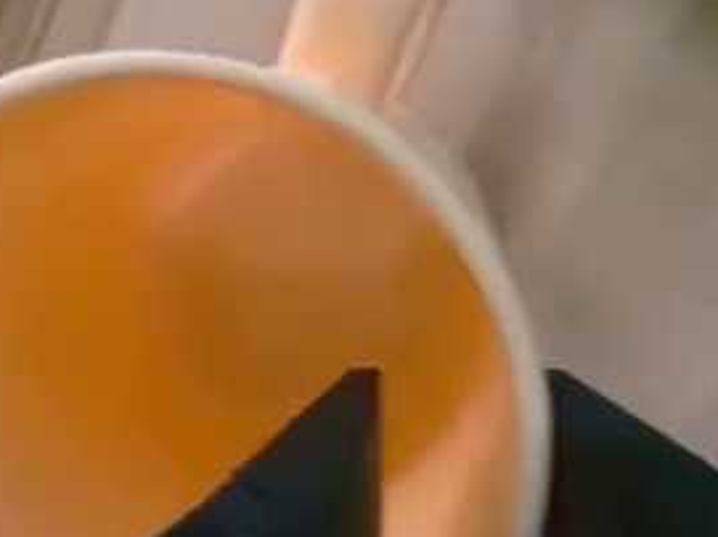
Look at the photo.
Prompt: Depth comparison between point [210, 289] and point [46, 456]: which is farther?
A. point [46, 456]
B. point [210, 289]
Response: B

Prompt: How far away does point [700, 376] sit from the point where this was shot?
A. 0.329 m
B. 0.175 m
Response: B

Prompt: Which is nearer to the camera, would you say: point [178, 461] or point [560, 109]?
A. point [178, 461]
B. point [560, 109]
Response: A

